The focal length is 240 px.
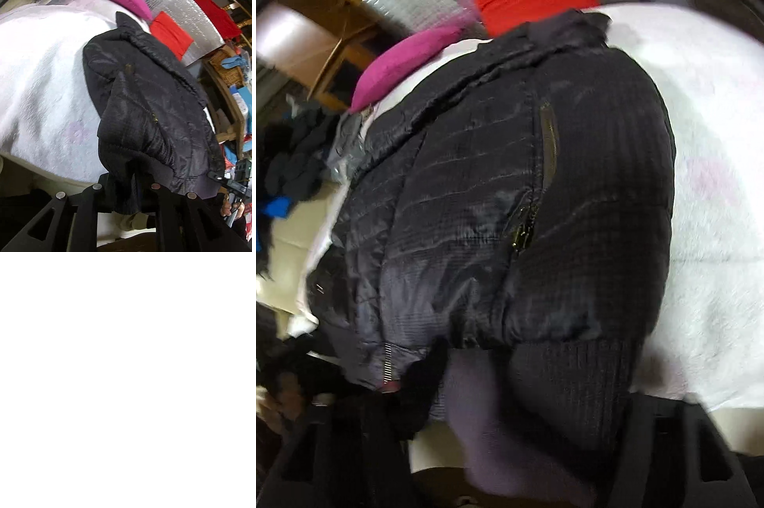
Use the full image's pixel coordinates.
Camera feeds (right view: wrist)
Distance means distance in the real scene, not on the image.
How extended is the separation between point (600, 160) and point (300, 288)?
0.90 meters

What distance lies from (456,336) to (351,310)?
0.596 feet

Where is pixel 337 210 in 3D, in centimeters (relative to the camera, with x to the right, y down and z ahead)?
(-50.5, -13.8, 56.3)

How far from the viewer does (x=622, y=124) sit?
11.4cm

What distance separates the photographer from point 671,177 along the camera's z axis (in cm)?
9.6

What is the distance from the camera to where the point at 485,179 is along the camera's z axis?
0.17 meters

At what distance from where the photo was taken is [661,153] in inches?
3.82

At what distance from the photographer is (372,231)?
0.794 feet

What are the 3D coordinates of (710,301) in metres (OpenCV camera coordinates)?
(0.098, 0.020, 0.085)

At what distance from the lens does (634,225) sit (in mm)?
87

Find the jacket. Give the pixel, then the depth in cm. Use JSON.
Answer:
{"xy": [501, 196], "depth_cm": 15.4}

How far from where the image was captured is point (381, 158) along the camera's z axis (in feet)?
1.17

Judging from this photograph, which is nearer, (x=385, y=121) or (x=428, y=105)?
(x=428, y=105)

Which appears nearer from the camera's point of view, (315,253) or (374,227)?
(374,227)

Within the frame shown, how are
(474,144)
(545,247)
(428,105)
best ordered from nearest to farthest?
(545,247), (474,144), (428,105)

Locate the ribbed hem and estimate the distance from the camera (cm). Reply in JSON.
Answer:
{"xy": [563, 391], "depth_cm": 7.2}

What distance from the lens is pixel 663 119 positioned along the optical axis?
103mm

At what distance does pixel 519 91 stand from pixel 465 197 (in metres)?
0.13

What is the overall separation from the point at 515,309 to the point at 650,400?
7.3 centimetres
